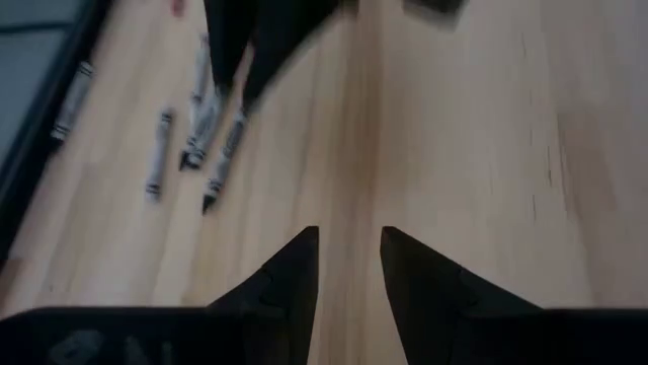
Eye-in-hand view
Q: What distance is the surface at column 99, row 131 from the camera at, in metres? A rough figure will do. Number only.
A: 0.27
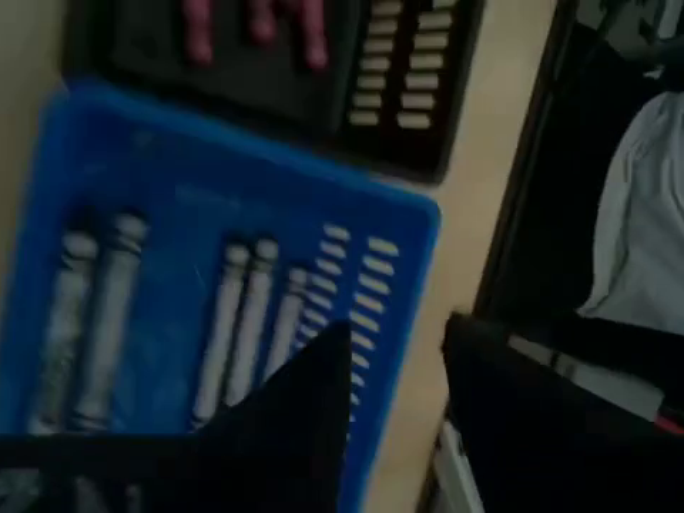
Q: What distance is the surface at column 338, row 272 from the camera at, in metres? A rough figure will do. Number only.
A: 0.18
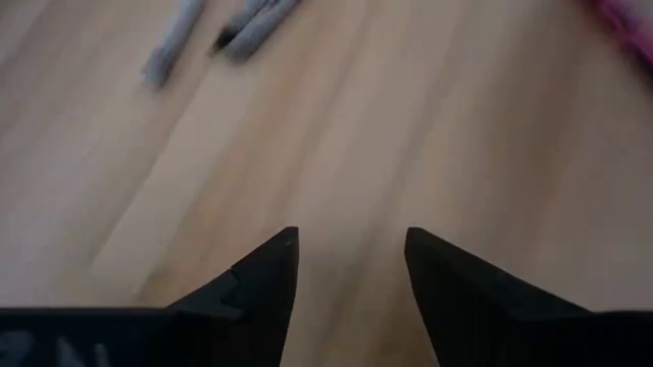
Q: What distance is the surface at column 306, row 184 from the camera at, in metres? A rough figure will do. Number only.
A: 0.12
